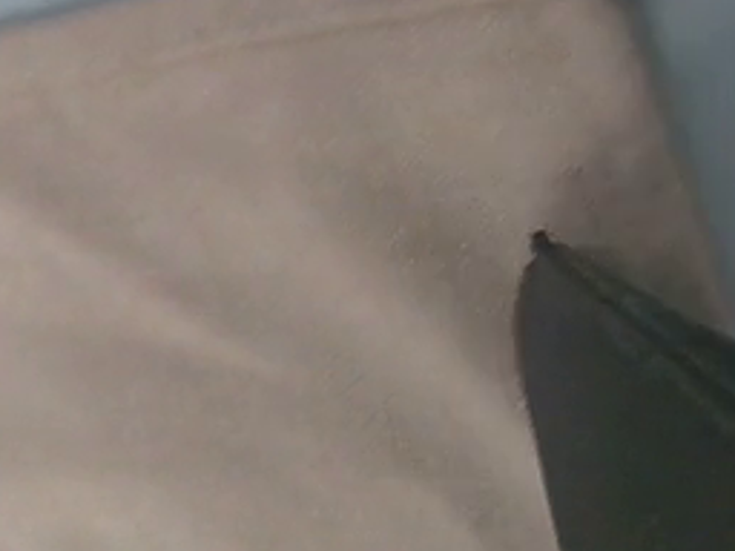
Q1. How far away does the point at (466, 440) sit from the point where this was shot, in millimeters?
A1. 178

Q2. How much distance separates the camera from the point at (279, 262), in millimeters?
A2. 185

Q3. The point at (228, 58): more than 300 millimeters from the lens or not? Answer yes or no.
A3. No.

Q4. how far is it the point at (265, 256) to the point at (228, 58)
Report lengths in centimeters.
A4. 3.1

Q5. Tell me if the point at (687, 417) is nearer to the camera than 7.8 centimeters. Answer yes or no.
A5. No.

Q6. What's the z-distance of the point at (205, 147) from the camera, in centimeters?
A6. 18.4

